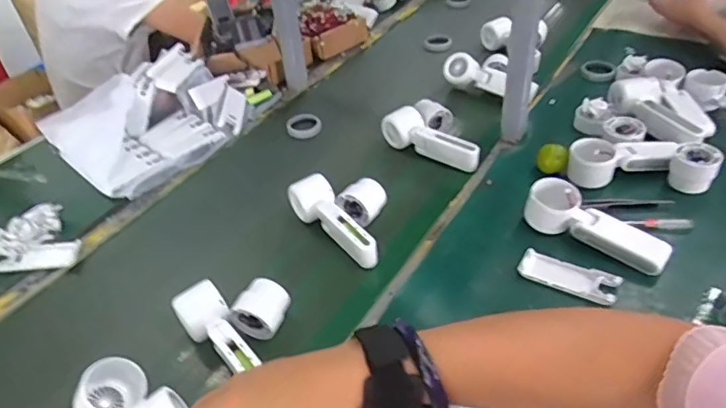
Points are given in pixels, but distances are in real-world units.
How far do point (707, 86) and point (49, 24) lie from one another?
1317mm

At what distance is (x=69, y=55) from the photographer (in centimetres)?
121.3

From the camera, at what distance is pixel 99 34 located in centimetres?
119.4

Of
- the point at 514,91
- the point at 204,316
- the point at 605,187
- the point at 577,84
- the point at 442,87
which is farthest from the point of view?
the point at 442,87

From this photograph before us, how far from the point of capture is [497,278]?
0.633 metres

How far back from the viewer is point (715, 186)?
70.4 centimetres

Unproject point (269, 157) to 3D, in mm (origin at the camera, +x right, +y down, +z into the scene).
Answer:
(-165, -82, 943)

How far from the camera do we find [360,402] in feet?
1.038

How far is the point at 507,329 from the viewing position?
0.340 metres

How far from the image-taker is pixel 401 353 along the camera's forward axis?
1.058 feet

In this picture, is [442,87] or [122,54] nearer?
[442,87]

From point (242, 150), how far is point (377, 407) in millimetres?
670

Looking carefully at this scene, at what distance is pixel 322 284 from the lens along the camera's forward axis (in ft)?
2.369

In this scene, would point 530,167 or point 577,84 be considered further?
point 577,84

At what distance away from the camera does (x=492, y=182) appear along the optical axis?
0.761 metres

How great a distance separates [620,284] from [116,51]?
3.754 feet

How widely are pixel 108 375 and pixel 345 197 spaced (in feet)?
1.144

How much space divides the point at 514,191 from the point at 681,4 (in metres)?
0.645

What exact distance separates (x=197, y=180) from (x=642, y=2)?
38.43 inches

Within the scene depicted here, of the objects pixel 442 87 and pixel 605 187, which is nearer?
pixel 605 187

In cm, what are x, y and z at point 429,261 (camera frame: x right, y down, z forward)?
(8.0, 7.0, 64.1)

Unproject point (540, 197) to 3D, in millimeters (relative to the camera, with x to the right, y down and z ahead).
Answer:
(220, -8, 657)

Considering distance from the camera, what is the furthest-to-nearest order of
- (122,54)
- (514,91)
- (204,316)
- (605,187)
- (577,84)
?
(122,54) > (577,84) > (514,91) > (605,187) > (204,316)
